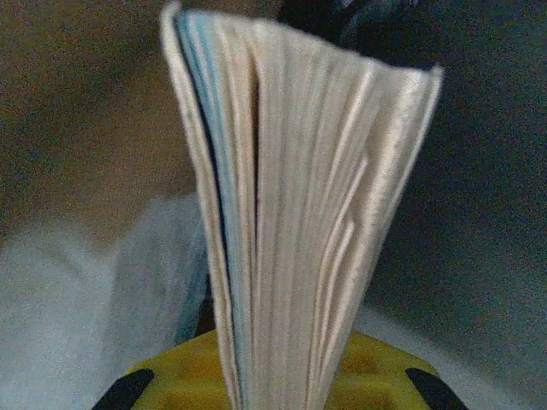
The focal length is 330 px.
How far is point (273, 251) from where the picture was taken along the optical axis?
0.05 metres

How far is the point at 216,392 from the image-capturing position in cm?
5.9

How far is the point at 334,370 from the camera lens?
0.185 ft

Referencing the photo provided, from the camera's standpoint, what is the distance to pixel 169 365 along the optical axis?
0.214 feet

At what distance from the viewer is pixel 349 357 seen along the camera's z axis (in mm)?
69

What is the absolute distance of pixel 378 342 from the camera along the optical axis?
7.4 centimetres

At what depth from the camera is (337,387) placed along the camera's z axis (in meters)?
0.06

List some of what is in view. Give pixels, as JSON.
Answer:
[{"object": "book", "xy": [291, 189]}]
